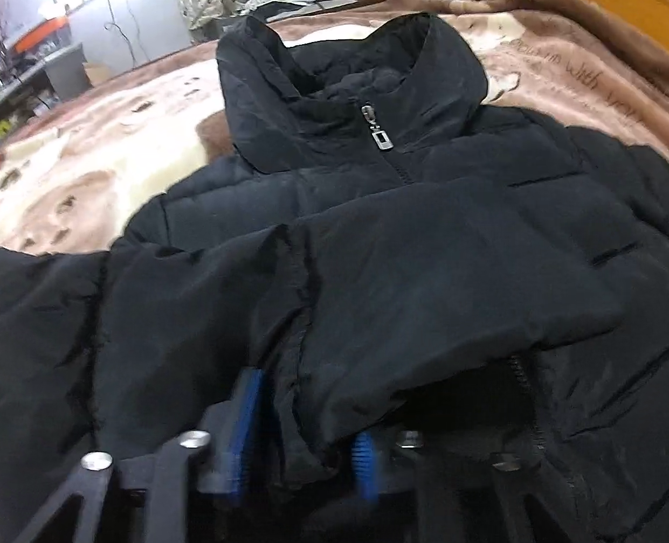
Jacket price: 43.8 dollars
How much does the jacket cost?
43.8 dollars

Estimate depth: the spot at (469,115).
26cm

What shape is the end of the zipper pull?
Roughly rectangular, with an opening

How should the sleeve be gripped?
Gently, by pinching a fabric fold

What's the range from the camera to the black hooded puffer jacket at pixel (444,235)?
11cm

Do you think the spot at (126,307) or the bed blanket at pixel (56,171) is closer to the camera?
the spot at (126,307)

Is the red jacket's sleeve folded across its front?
The jacket is black, not red, though its sleeve is folded across the front.

